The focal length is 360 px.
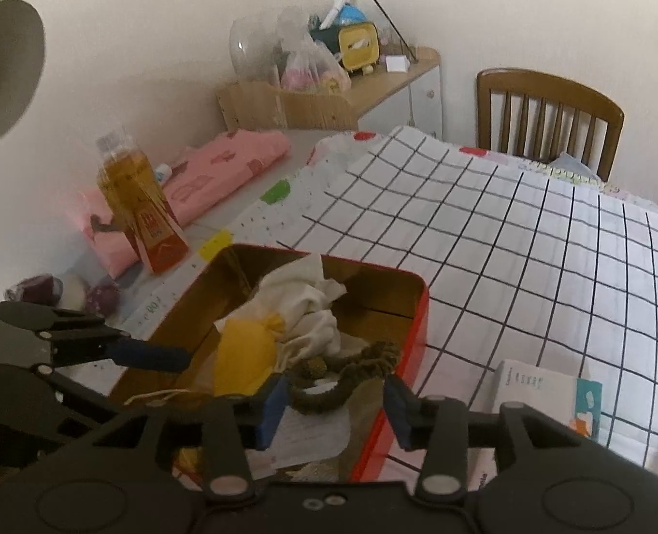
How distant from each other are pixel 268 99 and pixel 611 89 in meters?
0.970

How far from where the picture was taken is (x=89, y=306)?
373 millimetres

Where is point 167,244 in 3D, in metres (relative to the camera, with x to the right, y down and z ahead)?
(-0.196, -0.031, 0.405)

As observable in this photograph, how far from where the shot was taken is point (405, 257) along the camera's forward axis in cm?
35.9

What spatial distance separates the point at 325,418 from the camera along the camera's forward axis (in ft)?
0.600

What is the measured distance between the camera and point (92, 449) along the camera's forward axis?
0.056 m

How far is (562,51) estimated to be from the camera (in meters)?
0.745

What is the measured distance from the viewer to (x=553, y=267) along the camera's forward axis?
1.021 feet

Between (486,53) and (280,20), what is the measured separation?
67.8 cm

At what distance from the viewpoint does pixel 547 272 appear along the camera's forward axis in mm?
309

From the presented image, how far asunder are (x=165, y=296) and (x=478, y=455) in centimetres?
35.0

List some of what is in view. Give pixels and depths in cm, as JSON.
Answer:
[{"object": "duck toy", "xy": [242, 356], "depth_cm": 23.1}, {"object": "cloth", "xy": [305, 307], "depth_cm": 24.5}, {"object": "amber bottle", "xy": [126, 177], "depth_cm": 34.0}, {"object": "black-and-white checked tablecloth", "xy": [538, 240], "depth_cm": 34.4}, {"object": "small white box", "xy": [538, 389], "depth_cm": 20.5}]

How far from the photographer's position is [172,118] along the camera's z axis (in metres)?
0.683

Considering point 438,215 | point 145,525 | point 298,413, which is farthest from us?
point 438,215

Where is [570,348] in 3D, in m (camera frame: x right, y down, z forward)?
(0.201, 0.064, 0.245)

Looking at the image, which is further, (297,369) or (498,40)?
(498,40)

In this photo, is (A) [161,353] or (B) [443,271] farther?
(B) [443,271]

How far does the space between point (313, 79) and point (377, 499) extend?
78.7cm
